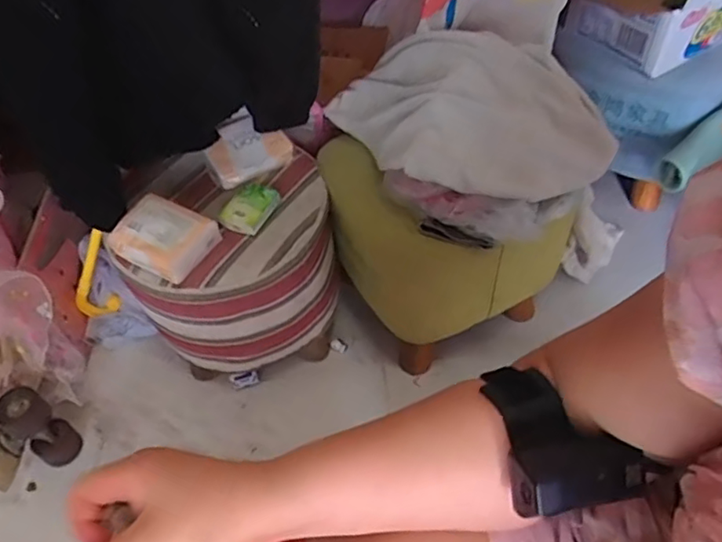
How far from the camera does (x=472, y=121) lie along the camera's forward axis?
0.677 m

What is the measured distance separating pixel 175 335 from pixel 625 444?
0.660m

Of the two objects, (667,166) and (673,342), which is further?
(667,166)

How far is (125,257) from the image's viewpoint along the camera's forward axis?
29.87 inches

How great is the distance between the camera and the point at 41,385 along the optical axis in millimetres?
861

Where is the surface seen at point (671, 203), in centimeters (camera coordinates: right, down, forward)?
(55.3, -12.1, 107.3)

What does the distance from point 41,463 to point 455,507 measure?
77.1cm

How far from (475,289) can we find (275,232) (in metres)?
0.268

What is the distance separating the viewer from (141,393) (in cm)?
95.6

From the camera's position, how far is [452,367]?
92.8cm

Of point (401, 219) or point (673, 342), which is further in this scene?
point (401, 219)

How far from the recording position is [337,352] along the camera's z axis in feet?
3.219

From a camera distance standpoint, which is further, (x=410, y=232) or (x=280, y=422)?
(x=280, y=422)

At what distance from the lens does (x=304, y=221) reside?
2.639 ft

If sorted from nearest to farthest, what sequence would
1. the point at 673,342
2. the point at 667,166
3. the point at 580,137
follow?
the point at 673,342, the point at 580,137, the point at 667,166

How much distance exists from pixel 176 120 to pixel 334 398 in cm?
46.4

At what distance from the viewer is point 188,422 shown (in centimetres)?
94.4

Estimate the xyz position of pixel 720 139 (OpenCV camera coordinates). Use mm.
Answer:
(544, -199, 913)

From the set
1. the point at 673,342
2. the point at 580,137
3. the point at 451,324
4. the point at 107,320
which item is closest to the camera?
the point at 673,342

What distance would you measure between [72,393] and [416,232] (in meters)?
0.539

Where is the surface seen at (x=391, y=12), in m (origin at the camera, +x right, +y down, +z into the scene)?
(0.059, -0.489, 1.139)

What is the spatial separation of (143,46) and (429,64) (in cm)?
33.0

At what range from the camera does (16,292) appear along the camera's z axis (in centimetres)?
82.8
